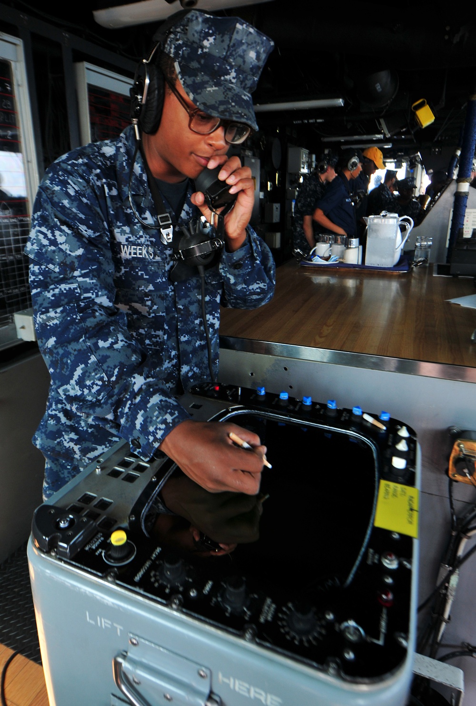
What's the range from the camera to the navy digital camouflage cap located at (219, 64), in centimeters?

About 87.8 centimeters.

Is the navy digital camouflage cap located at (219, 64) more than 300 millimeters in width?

No.

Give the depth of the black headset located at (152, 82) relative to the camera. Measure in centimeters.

About 92.3 centimeters.

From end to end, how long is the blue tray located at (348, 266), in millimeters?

About 487 millimeters.

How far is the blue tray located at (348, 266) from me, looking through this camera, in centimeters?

About 235.1 centimeters.

